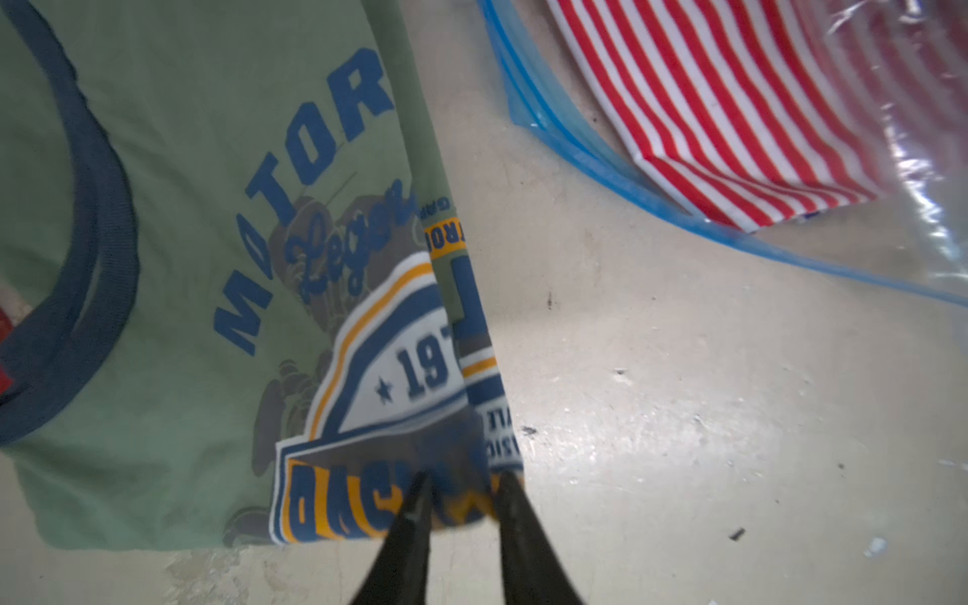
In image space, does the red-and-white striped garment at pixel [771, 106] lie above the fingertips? yes
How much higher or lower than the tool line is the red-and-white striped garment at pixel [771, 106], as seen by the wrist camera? up by 9.0 centimetres
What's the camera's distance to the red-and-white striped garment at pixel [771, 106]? roughly 14.7 centimetres
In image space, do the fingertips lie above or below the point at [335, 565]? above
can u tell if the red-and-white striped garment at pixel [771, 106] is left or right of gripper right
